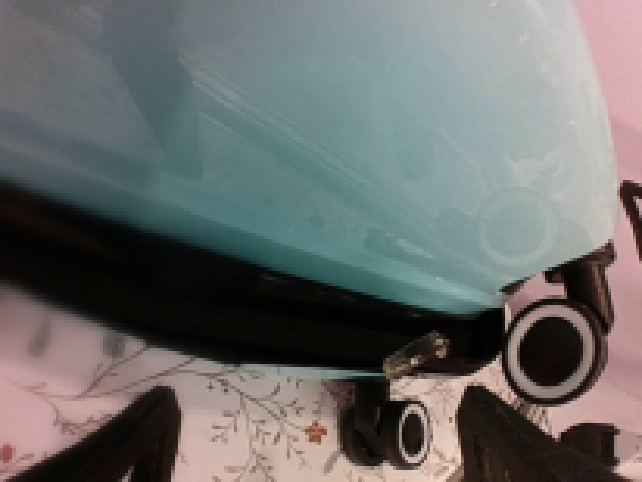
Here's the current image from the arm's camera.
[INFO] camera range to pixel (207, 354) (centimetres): 9
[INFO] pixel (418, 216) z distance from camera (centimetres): 9
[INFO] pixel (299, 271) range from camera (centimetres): 10
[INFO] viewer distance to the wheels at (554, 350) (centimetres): 13
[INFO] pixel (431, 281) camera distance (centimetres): 12
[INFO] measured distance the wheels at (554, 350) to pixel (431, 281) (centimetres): 8
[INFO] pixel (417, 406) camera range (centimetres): 23
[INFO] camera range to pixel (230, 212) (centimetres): 8
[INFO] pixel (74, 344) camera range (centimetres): 15
